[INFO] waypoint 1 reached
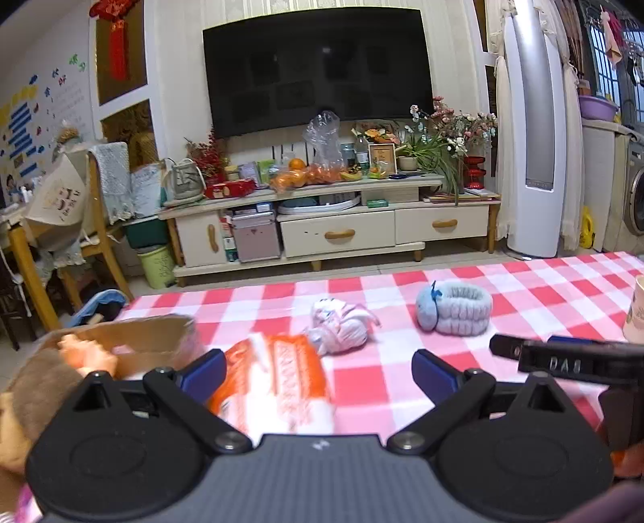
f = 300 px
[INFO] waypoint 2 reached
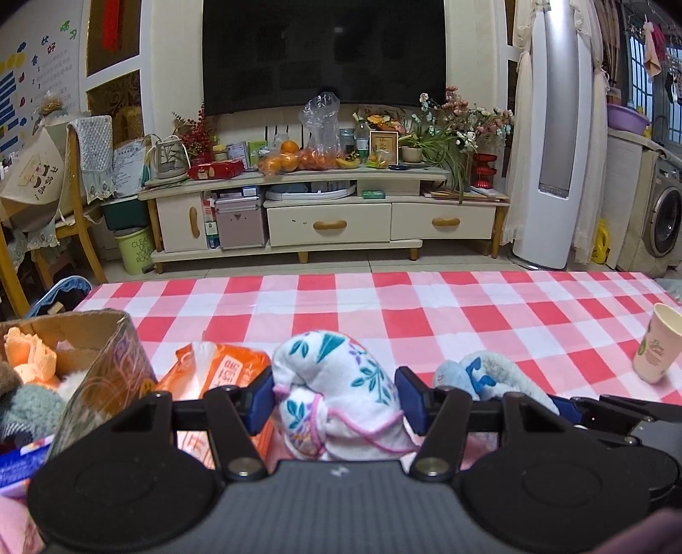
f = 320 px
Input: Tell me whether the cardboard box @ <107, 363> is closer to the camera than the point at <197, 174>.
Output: yes
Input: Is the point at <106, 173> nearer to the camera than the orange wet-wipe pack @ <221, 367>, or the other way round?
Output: orange wet-wipe pack @ <221, 367>
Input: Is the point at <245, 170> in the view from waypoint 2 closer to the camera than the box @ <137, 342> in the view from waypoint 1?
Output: no
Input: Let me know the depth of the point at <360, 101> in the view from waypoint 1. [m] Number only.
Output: 1.30
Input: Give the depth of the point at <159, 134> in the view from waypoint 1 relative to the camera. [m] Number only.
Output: 1.37
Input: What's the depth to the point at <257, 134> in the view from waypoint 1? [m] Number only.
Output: 1.42
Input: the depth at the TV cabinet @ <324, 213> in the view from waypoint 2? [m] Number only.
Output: 1.29
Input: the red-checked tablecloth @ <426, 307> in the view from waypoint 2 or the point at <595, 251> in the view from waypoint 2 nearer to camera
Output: red-checked tablecloth @ <426, 307> in the view from waypoint 2
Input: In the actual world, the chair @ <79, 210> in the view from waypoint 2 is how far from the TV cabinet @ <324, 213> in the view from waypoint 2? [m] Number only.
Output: 1.15
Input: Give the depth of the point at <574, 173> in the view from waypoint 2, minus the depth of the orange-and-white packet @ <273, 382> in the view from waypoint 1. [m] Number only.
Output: 0.85
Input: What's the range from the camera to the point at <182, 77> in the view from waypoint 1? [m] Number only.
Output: 1.23
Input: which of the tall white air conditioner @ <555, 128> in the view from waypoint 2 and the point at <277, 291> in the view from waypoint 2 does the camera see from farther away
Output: tall white air conditioner @ <555, 128> in the view from waypoint 2
